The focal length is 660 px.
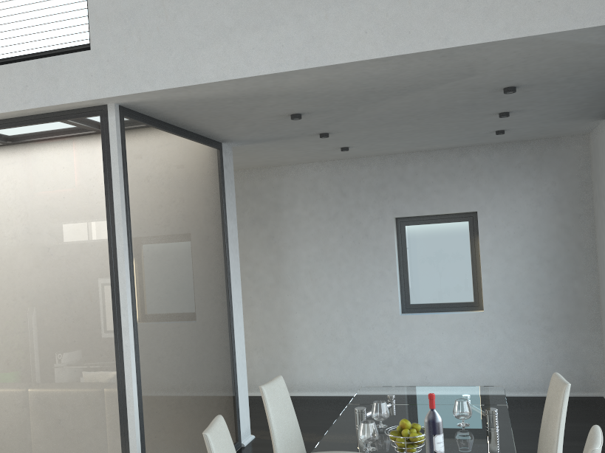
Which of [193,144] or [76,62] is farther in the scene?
[193,144]

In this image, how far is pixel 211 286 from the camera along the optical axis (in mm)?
5355

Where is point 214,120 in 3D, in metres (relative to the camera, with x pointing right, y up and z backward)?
(-0.65, 0.78, -4.82)

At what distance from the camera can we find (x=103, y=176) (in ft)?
13.4

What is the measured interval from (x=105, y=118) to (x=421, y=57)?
1957 mm

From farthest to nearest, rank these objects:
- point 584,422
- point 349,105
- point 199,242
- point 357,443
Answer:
point 584,422 > point 199,242 > point 349,105 > point 357,443

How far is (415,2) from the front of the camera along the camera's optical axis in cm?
346

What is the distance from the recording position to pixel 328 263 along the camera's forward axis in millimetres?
7548

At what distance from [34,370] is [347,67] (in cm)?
276

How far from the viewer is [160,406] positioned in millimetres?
4355

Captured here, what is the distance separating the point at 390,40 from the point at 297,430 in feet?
7.44

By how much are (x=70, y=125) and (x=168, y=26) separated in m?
0.93

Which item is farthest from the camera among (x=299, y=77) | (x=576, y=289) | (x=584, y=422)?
(x=576, y=289)

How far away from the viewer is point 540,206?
22.9ft

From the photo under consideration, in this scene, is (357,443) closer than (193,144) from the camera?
Yes

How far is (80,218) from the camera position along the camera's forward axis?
413 cm

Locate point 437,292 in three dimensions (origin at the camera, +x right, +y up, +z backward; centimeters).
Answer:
(153, -75, -744)

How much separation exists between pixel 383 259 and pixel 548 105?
2760 mm

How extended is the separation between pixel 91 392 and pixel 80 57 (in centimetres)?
209

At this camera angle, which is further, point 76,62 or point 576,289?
point 576,289

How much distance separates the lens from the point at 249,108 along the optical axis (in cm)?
451

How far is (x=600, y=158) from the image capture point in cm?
633

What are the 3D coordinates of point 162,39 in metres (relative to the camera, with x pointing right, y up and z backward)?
(-0.82, 1.09, -3.83)
